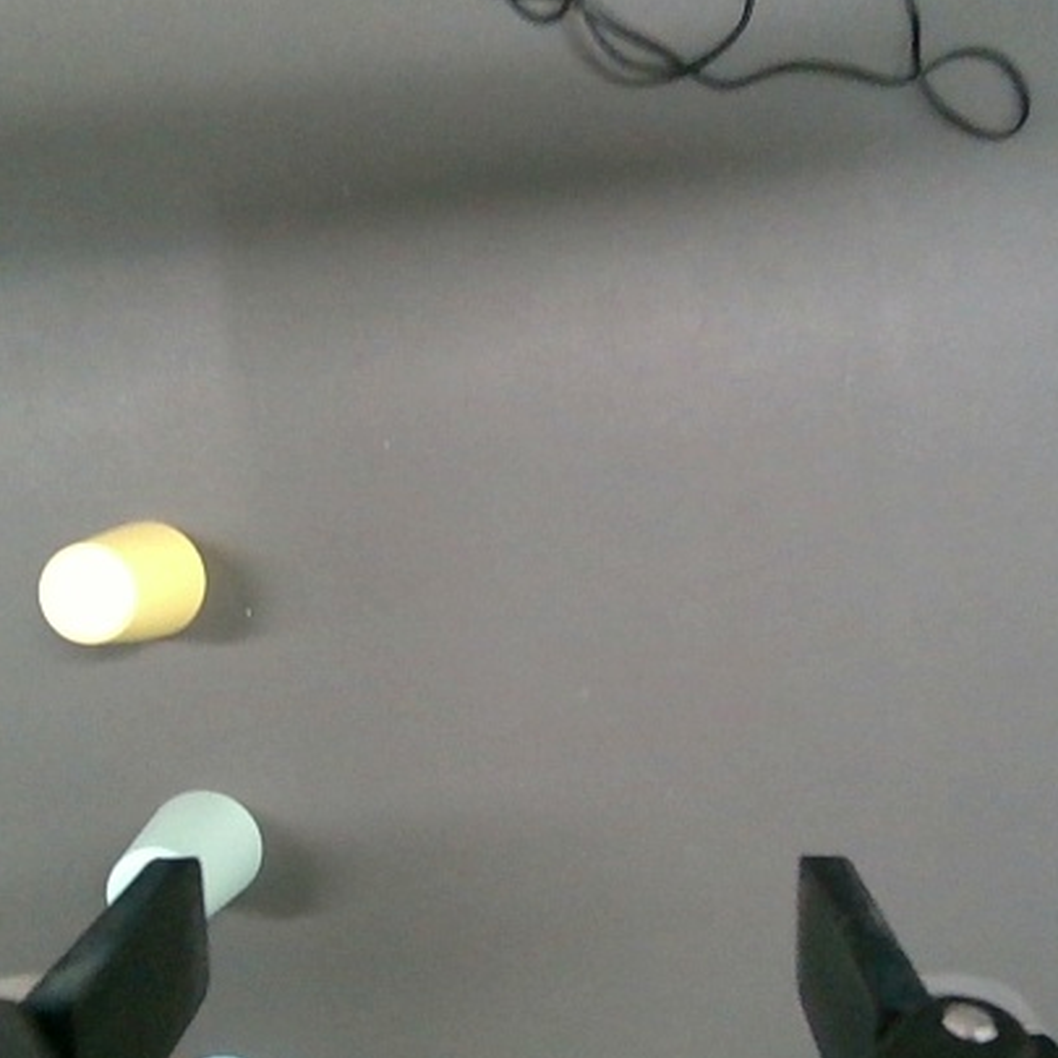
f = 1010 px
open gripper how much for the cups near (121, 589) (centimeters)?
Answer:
7.0 cm
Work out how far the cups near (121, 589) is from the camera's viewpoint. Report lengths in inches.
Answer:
22.6 in
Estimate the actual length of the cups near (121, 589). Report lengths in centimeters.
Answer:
10.3 cm
